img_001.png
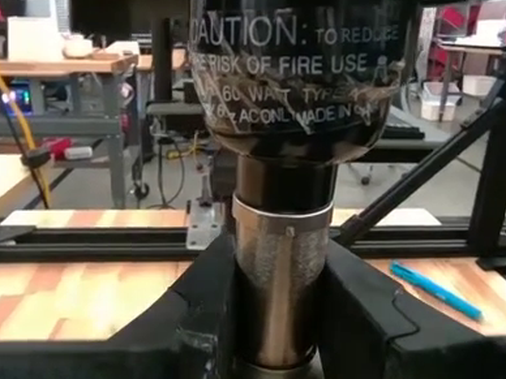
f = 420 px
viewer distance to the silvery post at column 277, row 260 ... 8.3 centimeters.
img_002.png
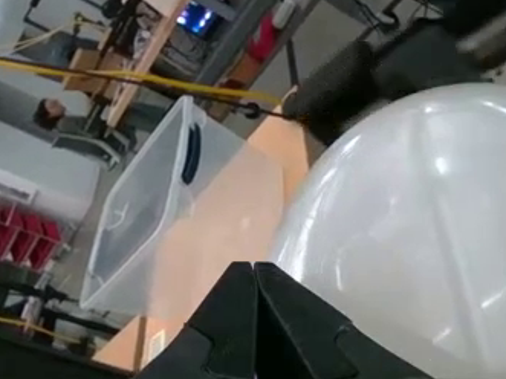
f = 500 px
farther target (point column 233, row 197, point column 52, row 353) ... Point column 52, row 353.
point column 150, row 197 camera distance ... 110.2 centimeters.
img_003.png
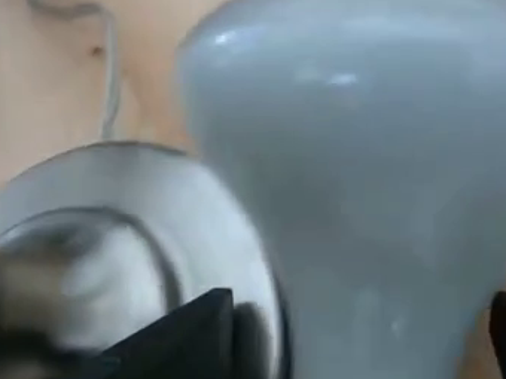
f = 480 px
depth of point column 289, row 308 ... 11.5 centimeters.
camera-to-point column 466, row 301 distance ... 10.7 centimeters.
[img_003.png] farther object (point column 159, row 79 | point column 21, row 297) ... Point column 159, row 79.
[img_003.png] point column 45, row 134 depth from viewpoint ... 22.5 centimeters.
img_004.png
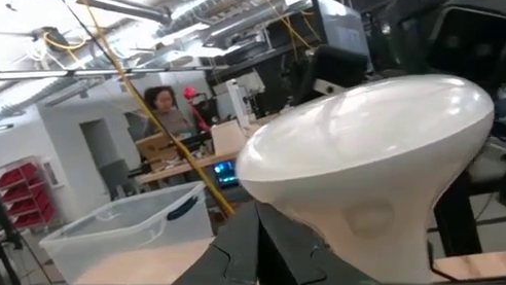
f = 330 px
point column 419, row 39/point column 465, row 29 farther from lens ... Point column 419, row 39.
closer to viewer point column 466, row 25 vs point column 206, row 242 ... Point column 466, row 25.
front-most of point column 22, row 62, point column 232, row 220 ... Point column 232, row 220.
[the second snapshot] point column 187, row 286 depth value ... 100.8 centimeters.
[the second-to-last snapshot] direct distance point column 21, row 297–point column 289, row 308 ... 6.1 centimeters.
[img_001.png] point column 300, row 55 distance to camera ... 6.7 centimeters.
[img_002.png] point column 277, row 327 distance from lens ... 8.0 centimeters.
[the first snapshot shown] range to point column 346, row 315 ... 7.9 centimeters.
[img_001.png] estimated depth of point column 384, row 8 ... 6.8 centimeters.
